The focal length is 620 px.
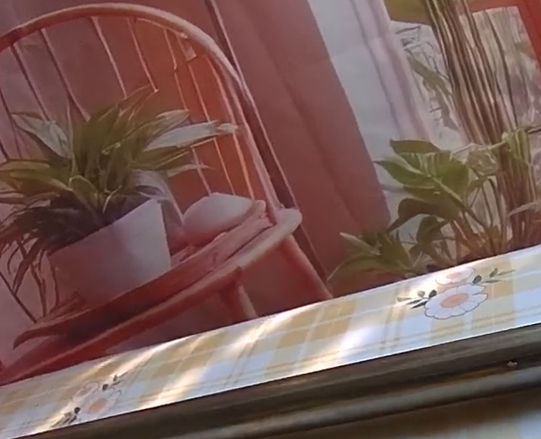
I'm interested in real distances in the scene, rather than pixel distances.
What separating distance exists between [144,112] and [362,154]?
272 mm

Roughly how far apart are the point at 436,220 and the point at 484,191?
0.080 meters

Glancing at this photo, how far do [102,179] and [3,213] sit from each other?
4.69 inches

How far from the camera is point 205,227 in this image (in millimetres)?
735

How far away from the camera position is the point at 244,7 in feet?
2.304

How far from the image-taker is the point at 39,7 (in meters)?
0.635

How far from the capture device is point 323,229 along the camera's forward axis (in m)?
0.790

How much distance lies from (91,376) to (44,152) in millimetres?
284

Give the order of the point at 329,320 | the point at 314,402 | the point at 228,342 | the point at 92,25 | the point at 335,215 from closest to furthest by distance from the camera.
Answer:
the point at 314,402 → the point at 329,320 → the point at 228,342 → the point at 92,25 → the point at 335,215

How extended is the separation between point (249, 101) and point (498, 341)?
1.730 feet

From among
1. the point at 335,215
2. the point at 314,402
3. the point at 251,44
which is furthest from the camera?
the point at 335,215

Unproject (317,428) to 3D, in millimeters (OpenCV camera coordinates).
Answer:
(22, 100, 289)

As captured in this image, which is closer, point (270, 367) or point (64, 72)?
point (270, 367)

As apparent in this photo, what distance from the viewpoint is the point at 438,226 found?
825 millimetres

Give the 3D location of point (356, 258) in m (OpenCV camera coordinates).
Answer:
(0.111, 0.050, 0.811)

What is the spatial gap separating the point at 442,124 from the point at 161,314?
42.6 centimetres

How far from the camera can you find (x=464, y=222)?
0.829m

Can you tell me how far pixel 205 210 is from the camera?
2.405 ft

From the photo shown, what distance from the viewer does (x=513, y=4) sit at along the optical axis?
2.573ft

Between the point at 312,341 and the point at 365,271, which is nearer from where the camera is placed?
the point at 312,341

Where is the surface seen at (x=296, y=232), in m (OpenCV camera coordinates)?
(0.031, 0.016, 0.778)

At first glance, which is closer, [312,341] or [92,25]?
[312,341]

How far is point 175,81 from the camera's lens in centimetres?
69.6
